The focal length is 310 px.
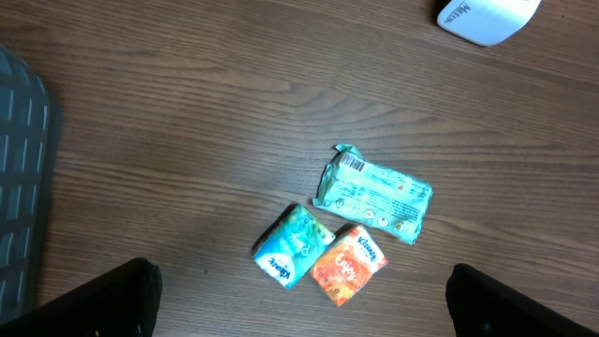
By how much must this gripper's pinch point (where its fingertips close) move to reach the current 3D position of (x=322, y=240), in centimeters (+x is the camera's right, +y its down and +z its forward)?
(2.3, 3.9, 21.8)

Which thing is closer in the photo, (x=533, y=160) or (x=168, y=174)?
(x=168, y=174)

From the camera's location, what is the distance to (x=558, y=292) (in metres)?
0.397

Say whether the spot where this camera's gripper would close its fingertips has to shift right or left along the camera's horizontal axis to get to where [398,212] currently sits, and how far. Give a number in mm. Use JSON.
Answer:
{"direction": "right", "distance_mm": 107}

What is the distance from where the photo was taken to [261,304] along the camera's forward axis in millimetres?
330

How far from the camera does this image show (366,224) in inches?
12.99

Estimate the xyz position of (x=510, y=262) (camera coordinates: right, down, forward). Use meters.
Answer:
(0.269, 0.120, 0.386)

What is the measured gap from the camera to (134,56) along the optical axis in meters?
0.314

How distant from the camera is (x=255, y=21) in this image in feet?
1.106

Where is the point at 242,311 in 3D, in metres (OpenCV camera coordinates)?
(-0.062, 0.153, 0.326)

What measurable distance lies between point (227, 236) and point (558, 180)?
0.433 metres

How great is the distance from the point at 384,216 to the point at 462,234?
0.401 feet

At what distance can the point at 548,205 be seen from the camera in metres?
0.398

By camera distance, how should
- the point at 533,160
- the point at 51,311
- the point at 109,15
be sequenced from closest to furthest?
1. the point at 51,311
2. the point at 109,15
3. the point at 533,160

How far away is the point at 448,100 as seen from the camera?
37.6cm

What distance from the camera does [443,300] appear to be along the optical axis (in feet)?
1.206

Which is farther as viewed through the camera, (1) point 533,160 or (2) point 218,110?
(1) point 533,160

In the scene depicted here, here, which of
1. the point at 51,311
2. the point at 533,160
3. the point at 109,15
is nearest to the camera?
the point at 51,311

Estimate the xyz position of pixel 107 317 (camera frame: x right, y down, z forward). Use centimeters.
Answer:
(-4.8, 3.7, 7.4)

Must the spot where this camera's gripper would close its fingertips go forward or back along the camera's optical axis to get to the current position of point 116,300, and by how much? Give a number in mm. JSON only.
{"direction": "back", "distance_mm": 18}

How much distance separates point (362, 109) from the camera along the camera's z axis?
0.356 m

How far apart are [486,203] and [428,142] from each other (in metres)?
0.110

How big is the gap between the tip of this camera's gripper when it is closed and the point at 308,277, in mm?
259

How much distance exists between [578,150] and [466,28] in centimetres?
23.4

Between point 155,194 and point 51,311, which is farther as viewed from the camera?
point 155,194

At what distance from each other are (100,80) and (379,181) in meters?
0.309

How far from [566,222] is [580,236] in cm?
2.9
